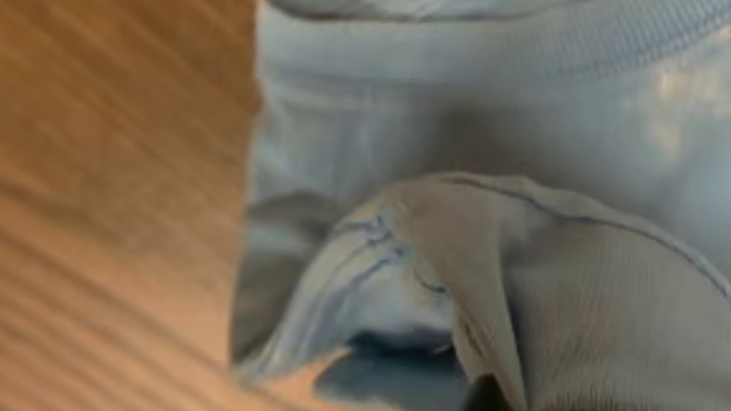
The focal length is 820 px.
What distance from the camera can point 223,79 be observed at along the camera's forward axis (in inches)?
7.71

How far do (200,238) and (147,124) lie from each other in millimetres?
30

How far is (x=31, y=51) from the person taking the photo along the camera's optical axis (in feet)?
0.67

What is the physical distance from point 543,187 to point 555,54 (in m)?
0.03

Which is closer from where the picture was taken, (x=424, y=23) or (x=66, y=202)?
(x=424, y=23)

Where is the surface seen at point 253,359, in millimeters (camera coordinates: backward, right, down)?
(-216, -26, 37)

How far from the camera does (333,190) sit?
19.6 cm

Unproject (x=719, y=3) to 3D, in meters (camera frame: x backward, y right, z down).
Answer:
(-0.166, 0.077, -0.044)

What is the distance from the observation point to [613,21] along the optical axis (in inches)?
6.76

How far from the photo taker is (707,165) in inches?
6.99

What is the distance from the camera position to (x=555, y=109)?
181 mm

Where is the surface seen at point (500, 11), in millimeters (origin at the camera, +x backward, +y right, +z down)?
(-176, 30, -43)

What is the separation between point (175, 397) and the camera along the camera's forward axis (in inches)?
8.87

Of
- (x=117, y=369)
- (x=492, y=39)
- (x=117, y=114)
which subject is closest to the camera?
(x=492, y=39)

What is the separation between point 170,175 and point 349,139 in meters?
0.04

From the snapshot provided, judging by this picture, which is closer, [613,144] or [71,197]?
[613,144]

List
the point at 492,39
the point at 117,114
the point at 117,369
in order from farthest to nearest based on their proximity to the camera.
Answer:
the point at 117,369
the point at 117,114
the point at 492,39

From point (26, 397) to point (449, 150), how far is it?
0.420 feet

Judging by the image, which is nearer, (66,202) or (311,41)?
(311,41)

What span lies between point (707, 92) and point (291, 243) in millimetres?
103

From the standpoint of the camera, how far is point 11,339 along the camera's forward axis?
22.9cm

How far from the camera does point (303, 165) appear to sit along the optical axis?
19.7 cm

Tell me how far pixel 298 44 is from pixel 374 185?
0.119 feet
